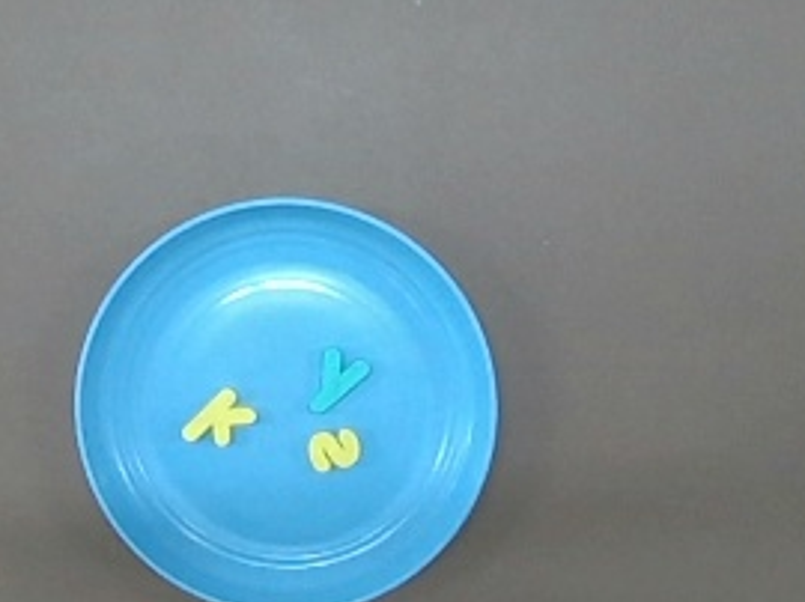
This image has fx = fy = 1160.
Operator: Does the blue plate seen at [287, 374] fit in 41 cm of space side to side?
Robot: yes
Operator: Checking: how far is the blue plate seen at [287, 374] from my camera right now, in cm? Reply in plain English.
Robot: The blue plate seen at [287, 374] lies at roughly 55.7 cm from the camera.
